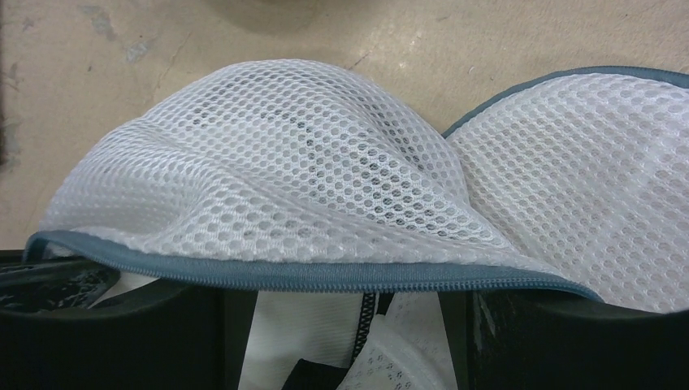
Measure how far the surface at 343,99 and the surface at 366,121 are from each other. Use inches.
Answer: 0.5
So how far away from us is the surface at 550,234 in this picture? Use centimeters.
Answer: 14.8
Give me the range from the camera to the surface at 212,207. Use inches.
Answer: 3.6
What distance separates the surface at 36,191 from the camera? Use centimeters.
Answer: 25.7
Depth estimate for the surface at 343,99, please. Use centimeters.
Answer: 12.8
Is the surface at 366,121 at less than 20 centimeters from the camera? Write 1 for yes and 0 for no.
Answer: 1
